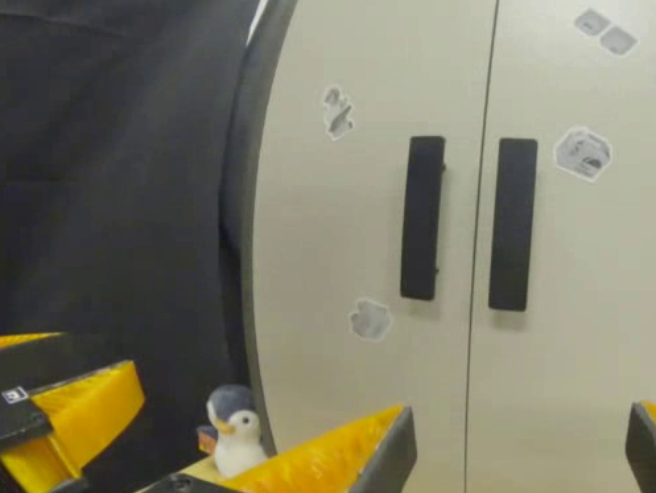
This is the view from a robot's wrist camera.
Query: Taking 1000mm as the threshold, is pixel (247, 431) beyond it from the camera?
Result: no
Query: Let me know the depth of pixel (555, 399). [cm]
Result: about 27.1cm
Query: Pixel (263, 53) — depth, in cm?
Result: about 100.8cm
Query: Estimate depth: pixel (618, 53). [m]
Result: about 0.229m
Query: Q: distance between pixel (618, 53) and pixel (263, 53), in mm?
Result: about 961mm
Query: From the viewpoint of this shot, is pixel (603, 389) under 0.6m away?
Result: yes
